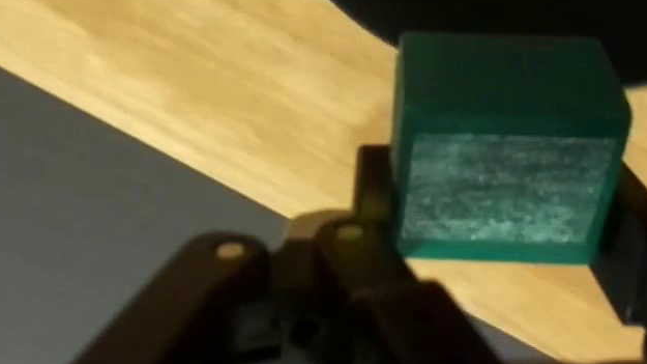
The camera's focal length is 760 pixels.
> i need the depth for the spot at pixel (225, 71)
About 38.7cm.
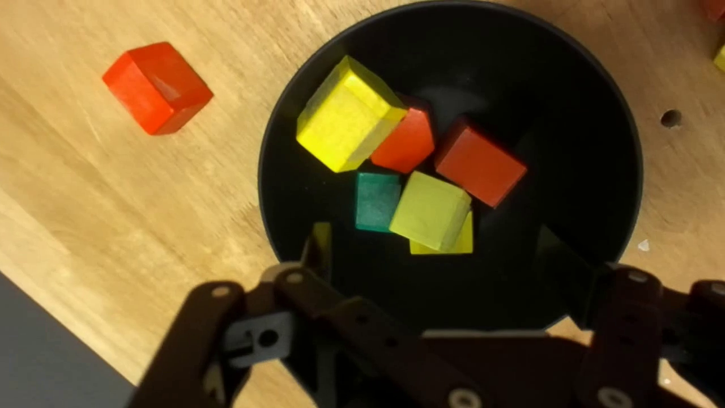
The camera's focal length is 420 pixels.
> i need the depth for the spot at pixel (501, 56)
About 19.8cm.
